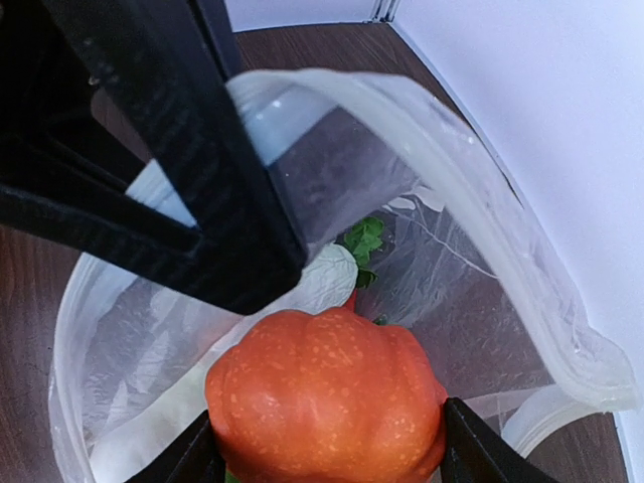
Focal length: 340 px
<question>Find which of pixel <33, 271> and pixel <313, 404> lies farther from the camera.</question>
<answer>pixel <33, 271></answer>
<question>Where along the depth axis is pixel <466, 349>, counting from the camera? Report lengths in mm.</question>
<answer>314</answer>
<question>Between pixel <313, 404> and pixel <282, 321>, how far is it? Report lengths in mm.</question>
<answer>25</answer>
